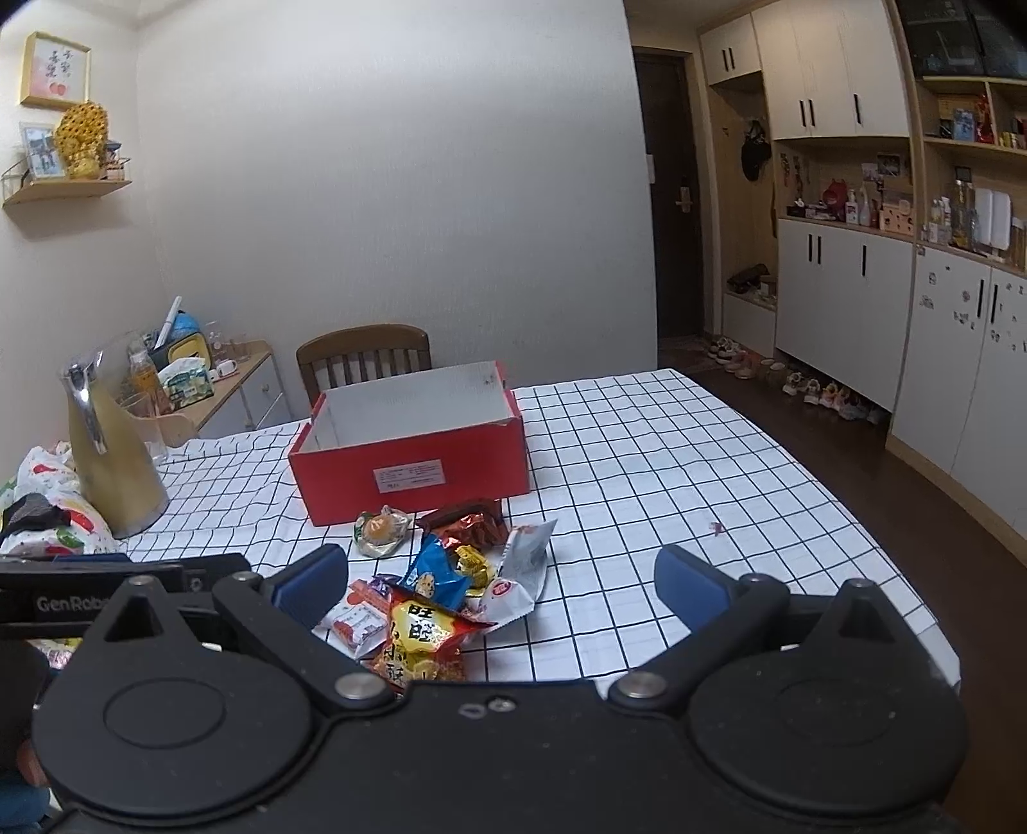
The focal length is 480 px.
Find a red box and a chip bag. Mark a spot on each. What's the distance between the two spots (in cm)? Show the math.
Red box: pixel (412, 467), depth ≈ 54.0 cm
Chip bag: pixel (417, 635), depth ≈ 32.9 cm
Offset in the image plane ≈ 11.9 cm
Depth offset = 54.0 - 32.9 = 21.1 cm
Straight-line distance = √(offset in the image plane² + depth offset²) = √(11.9² + 21.1²) = 24.2 cm
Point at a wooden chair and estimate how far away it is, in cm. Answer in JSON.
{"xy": [362, 357], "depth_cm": 143.7}
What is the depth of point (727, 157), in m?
2.514
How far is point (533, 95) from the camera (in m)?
1.158
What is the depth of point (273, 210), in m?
1.199
